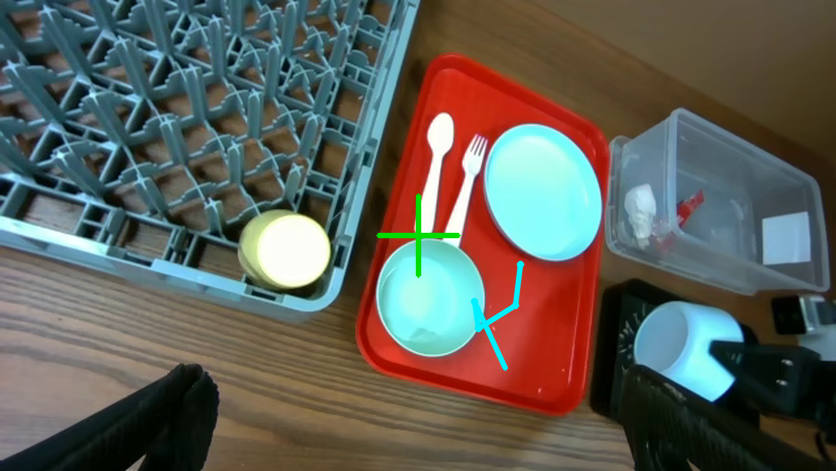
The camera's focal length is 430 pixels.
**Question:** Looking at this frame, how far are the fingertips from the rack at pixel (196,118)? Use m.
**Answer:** 0.416 meters, roughly.

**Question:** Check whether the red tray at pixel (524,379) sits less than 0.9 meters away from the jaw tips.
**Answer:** yes

